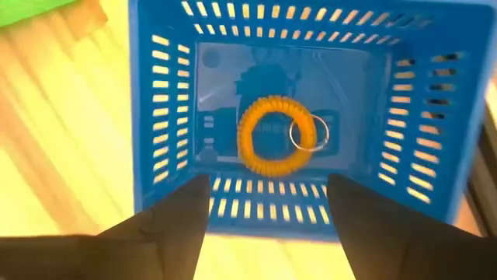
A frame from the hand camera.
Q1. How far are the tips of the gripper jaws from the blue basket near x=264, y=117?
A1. 2.5 inches.

